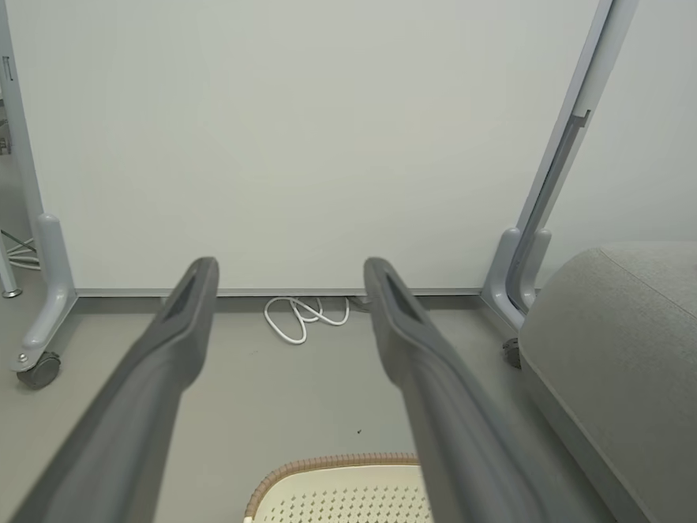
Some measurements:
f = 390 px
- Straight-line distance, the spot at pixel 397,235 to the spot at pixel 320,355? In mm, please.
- Roughly 296 millimetres.
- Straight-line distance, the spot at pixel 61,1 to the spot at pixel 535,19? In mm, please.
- Roughly 758 millimetres.
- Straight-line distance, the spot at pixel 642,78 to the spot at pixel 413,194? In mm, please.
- Roughly 483 millimetres.
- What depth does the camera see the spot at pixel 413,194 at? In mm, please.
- Roughly 787 millimetres.
